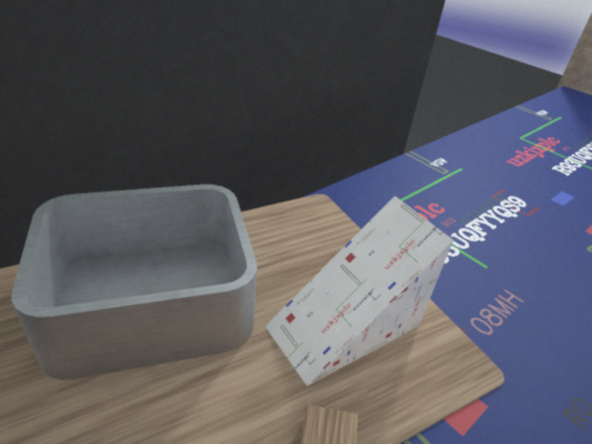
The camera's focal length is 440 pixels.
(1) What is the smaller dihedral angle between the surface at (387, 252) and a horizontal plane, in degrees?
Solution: 40
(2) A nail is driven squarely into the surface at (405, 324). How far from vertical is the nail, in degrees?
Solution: 90
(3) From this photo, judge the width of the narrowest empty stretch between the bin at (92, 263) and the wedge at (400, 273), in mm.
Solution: 9
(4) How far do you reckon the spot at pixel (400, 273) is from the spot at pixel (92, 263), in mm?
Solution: 267
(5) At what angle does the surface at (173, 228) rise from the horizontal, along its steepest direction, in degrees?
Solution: 90
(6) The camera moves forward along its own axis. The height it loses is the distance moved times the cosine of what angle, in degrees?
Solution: 53
